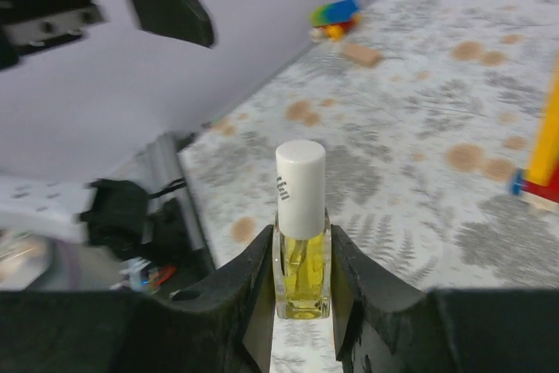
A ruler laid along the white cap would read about 3.2 centimetres.
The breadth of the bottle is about 1.9 centimetres.
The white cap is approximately 1.5 centimetres in width.
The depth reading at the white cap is 10.1 centimetres.
